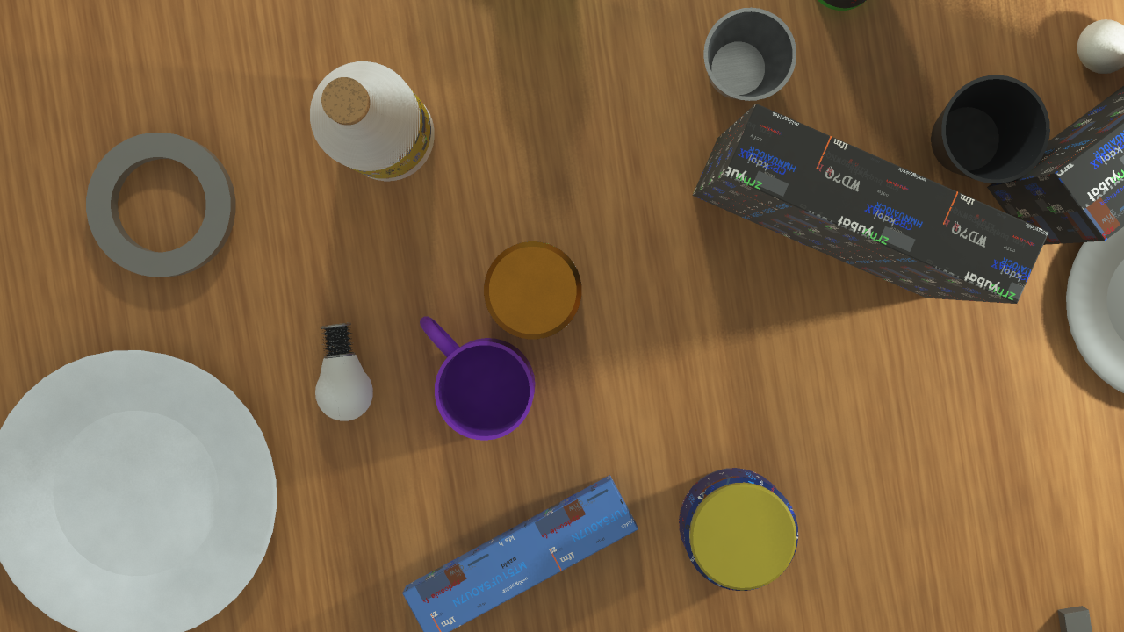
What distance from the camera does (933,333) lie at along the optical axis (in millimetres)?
1546

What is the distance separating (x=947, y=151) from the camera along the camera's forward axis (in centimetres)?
143.7

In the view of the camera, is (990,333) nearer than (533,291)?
No

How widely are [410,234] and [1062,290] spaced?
530mm

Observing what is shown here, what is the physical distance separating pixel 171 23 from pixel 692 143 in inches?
16.99

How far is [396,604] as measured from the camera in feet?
5.091

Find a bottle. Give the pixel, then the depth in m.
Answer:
[371, 121], 1.298 m

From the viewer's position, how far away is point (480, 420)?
1544 millimetres

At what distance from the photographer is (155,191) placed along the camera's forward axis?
1.545 metres

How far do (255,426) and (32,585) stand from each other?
221 mm

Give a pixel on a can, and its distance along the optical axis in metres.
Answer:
(532, 290), 1.436 metres

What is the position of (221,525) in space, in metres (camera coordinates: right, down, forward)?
(-0.275, 0.169, 1.544)

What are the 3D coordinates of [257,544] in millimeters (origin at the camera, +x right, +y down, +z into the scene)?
(-244, 183, 1530)

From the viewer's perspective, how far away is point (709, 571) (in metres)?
1.456

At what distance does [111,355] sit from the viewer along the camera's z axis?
5.003 ft

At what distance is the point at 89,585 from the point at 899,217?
0.732 m

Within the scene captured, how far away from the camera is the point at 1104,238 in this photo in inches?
52.34

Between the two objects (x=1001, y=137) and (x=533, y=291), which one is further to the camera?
(x=1001, y=137)
